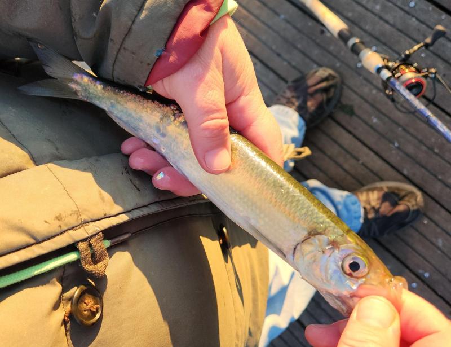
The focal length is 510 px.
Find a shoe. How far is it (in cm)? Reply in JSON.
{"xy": [312, 95], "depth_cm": 98.8}
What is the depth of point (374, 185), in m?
0.967
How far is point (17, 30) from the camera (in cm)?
55.8
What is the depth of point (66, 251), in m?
0.486
